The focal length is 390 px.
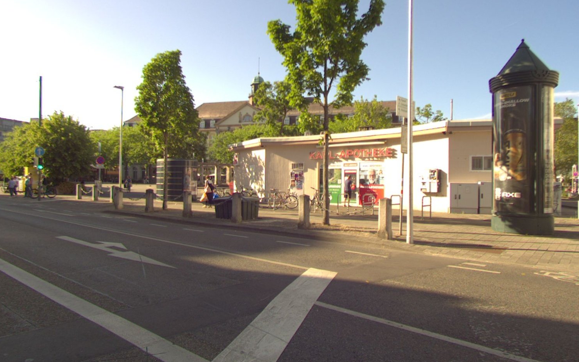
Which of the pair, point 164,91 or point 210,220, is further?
point 164,91

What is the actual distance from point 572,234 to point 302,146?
15.3 meters

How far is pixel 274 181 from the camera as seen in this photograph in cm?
2447

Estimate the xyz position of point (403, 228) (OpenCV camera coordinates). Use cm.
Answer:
(326, 132, 1132)

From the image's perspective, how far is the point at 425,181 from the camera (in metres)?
18.5

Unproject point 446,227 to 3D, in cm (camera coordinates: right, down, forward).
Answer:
(462, 134, 1163)

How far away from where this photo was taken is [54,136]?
108 feet

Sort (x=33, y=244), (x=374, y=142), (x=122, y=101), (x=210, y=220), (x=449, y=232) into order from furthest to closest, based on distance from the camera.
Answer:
(x=122, y=101) → (x=374, y=142) → (x=210, y=220) → (x=449, y=232) → (x=33, y=244)

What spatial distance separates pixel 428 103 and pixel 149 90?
36.8 m

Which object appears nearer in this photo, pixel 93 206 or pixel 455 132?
pixel 455 132

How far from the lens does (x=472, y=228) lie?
11346mm

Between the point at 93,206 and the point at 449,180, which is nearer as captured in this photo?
the point at 449,180

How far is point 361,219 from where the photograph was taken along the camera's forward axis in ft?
44.9

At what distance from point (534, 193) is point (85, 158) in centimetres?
3581

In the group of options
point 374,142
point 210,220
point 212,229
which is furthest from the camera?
point 374,142

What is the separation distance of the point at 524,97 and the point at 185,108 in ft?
44.1

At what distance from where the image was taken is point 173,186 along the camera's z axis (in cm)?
2431

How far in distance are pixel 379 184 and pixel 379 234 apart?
36.8ft

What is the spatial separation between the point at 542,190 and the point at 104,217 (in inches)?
577

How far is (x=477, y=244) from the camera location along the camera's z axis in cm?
902

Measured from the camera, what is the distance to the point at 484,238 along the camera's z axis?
983cm

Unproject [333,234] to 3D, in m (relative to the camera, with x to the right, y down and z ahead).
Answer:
(1.15, 1.38, 10.24)

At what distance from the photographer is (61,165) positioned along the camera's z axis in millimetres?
34024
